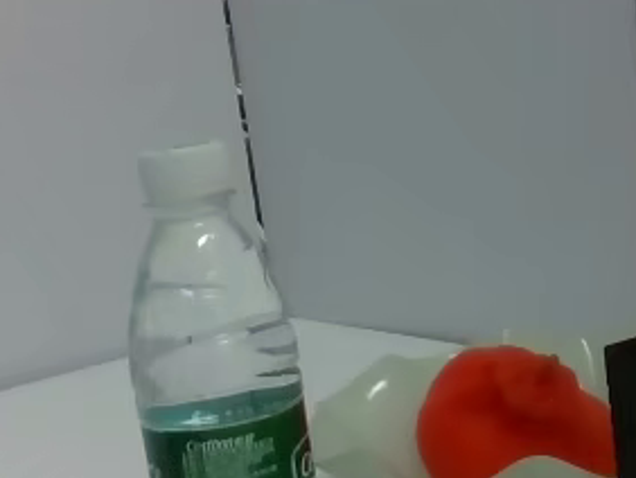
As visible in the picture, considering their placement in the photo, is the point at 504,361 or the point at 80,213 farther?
the point at 80,213

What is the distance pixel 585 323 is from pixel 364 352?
0.17 meters

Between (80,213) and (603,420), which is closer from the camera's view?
(603,420)

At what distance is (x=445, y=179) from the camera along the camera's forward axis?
879mm

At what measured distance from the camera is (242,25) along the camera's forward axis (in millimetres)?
1031

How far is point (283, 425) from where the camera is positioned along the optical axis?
47.9 centimetres

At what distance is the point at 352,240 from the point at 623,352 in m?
0.59

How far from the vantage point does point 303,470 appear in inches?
19.19

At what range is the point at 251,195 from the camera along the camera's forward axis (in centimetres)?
106.0

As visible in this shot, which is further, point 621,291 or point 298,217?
point 298,217

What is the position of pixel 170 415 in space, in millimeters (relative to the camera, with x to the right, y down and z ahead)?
(-51, 61, 475)

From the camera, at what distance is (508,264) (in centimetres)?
84.6

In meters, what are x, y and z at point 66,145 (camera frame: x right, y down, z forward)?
(-0.177, -0.066, 0.979)

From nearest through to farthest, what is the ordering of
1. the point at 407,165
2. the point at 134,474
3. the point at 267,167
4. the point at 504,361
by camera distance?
the point at 504,361 < the point at 134,474 < the point at 407,165 < the point at 267,167

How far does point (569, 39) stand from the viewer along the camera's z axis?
770 millimetres

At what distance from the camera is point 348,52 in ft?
3.06

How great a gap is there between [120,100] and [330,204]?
0.555ft

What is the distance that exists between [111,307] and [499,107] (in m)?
0.34

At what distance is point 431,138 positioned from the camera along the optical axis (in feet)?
2.89

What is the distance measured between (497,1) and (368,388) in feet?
0.99

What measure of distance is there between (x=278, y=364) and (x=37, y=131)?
1.748 feet

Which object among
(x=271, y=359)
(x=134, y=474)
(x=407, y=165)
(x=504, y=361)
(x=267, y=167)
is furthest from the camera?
(x=267, y=167)

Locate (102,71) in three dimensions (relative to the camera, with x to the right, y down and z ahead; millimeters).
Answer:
(-153, -120, 990)
